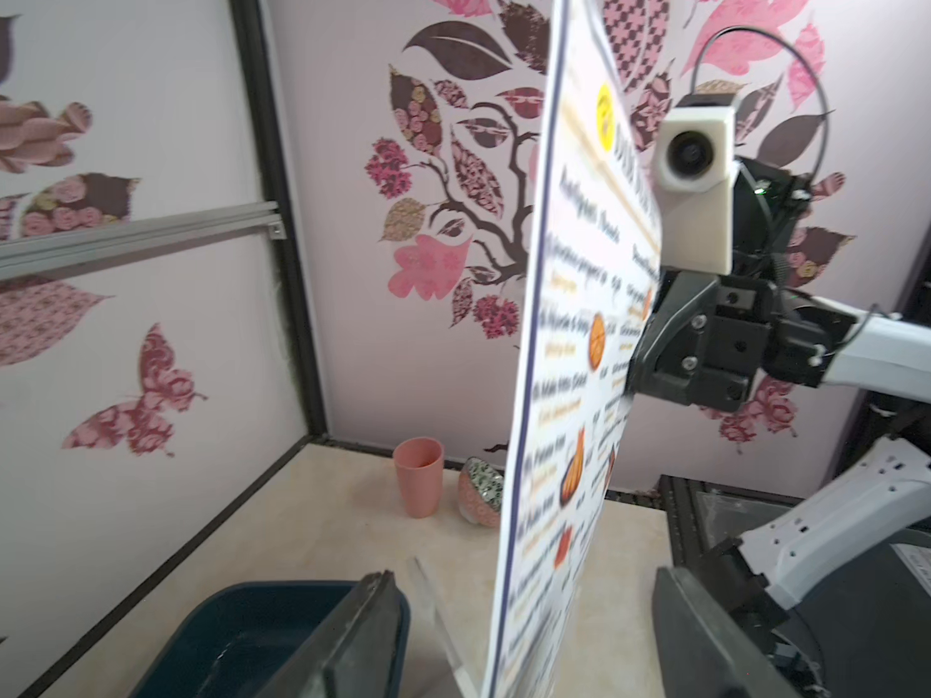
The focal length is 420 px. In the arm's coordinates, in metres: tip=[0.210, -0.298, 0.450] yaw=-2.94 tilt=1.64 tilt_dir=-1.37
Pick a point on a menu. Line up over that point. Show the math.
Menu: pixel (597, 220)
Spot straight below the gripper: (520, 596)
Error right in the image ≈ 0.017 m
Error up in the image ≈ 0.032 m
Image right, in the arm's axes = (cos(yaw), sin(yaw)) = (cos(-2.94), sin(-2.94)) = (-0.980, -0.200)
Image up, in the arm's axes = (-sin(yaw), cos(yaw)) = (0.200, -0.980)
Move = error right × image right + error up × image up = 0.017 × (-0.980, -0.200) + 0.032 × (0.200, -0.980) = (-0.010, -0.035) m
Target = tip + move = (0.210, -0.298) + (-0.010, -0.035) = (0.200, -0.333) m
Length of the move = √((-0.010)² + (-0.035)²) = 0.036 m
Lined up to begin with (within 0.02 m)? 0.036 ≥ 0.02, so no
